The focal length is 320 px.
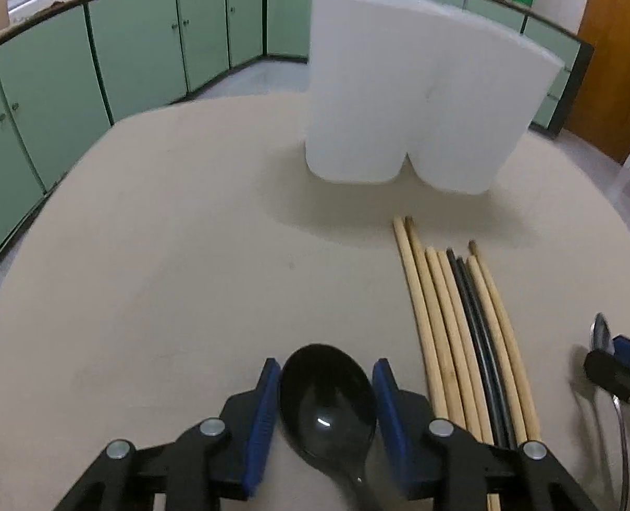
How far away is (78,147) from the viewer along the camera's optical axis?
3.403 ft

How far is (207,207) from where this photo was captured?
0.190 meters

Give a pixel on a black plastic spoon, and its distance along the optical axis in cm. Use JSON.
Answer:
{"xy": [328, 411], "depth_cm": 10.3}

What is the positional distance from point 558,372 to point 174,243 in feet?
0.734

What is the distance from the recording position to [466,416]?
113 millimetres

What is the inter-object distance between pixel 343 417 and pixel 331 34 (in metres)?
0.163

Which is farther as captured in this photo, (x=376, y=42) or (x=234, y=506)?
(x=376, y=42)

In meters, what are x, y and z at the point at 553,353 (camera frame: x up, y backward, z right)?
(-0.049, -0.132, 0.129)

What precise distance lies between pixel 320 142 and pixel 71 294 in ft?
0.568

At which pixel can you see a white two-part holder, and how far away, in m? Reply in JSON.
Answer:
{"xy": [409, 91], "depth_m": 0.149}

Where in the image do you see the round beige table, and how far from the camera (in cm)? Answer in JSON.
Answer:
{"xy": [159, 273], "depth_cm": 15.7}

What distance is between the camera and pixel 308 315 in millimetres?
145

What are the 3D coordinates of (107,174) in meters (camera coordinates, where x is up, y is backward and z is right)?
(0.072, -0.220, -0.172)

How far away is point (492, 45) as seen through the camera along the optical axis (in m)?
0.118

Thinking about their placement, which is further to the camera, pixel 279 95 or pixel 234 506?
pixel 279 95

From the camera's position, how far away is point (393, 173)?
0.207 meters

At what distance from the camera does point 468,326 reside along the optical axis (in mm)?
142

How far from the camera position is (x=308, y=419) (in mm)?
101

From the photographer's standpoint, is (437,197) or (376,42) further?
(437,197)

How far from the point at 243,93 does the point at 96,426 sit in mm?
1803
